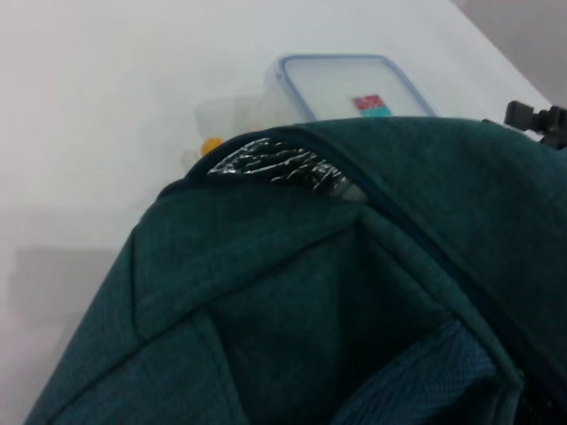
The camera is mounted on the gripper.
1. closer to camera: the surface at column 77, row 76 or the surface at column 22, row 206?
(1) the surface at column 77, row 76
(2) the surface at column 22, row 206
2
2. Please identify which of the surface at column 203, row 108 and the surface at column 24, row 363 is nearest the camera.
(1) the surface at column 203, row 108
(2) the surface at column 24, row 363
2
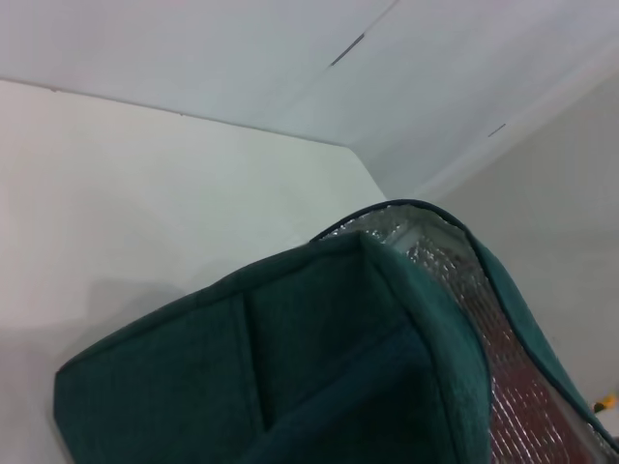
3. closer to camera: the surface at column 542, row 175 or the surface at column 90, row 130?
(1) the surface at column 542, row 175
(2) the surface at column 90, row 130
2
4. Please identify which of the surface at column 606, row 235 and the surface at column 44, row 406 is nearest the camera.
(1) the surface at column 44, row 406
(2) the surface at column 606, row 235
1
